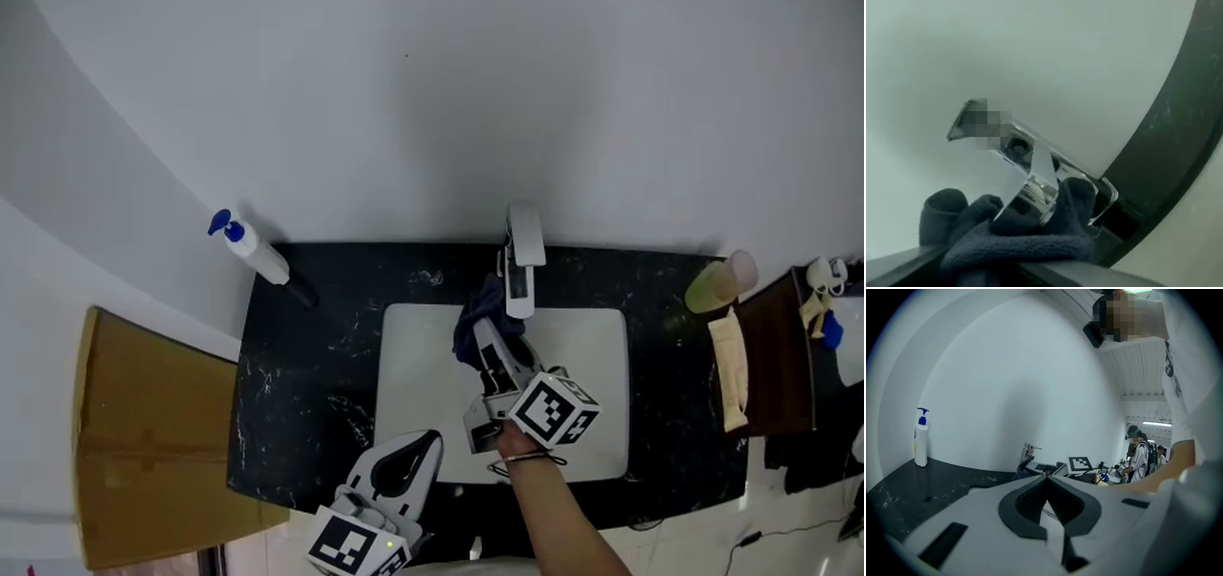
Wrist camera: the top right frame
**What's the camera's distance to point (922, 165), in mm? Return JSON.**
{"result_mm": 265}

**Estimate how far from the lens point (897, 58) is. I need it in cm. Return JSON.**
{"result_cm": 23.0}

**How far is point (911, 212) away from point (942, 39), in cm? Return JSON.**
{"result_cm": 34.6}

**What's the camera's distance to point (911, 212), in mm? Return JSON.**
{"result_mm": 279}

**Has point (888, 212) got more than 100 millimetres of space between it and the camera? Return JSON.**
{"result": true}

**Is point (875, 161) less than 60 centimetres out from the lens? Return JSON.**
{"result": true}

